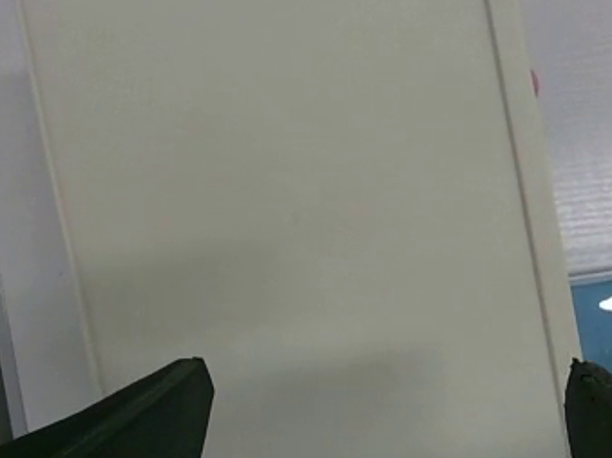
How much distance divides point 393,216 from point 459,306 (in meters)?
0.038

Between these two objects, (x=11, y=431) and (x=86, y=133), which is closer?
(x=86, y=133)

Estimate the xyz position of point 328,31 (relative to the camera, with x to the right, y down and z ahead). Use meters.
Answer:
(0.008, -0.067, 0.250)

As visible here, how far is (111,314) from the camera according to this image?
0.256m

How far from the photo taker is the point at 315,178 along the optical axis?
9.79 inches

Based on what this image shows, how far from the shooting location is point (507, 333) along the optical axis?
0.236m

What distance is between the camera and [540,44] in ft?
1.288

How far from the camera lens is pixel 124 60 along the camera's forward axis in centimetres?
25.9

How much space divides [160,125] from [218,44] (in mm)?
34

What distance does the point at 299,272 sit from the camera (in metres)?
0.248

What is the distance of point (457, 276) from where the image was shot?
0.240m

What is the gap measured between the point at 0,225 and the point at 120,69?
0.215 metres

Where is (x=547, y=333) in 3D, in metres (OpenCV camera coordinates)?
(0.083, 0.036, 0.234)

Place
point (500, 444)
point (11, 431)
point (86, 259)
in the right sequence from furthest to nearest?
point (11, 431), point (86, 259), point (500, 444)

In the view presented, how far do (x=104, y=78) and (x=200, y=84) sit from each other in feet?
0.108

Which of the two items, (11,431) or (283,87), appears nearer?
(283,87)

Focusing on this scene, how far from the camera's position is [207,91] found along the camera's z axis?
10.04 inches

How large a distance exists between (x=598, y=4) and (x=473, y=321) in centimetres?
24.3

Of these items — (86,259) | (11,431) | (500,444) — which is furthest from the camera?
(11,431)

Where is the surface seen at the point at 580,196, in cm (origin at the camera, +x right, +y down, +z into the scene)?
(15.4, -1.9, 38.5)

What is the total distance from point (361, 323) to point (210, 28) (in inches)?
4.46

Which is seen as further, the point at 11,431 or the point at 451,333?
the point at 11,431

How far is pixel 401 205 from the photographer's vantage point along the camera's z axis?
244 mm
